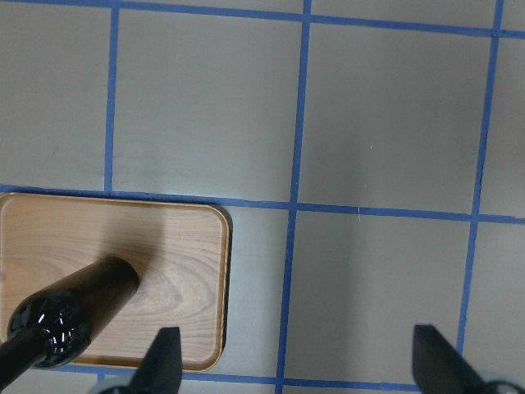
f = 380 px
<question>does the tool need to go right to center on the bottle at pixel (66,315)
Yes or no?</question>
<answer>No</answer>
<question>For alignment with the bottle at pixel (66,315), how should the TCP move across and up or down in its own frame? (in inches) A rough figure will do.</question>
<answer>left by 8 / down by 3</answer>
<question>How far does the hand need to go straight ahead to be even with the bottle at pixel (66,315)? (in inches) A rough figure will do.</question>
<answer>7</answer>
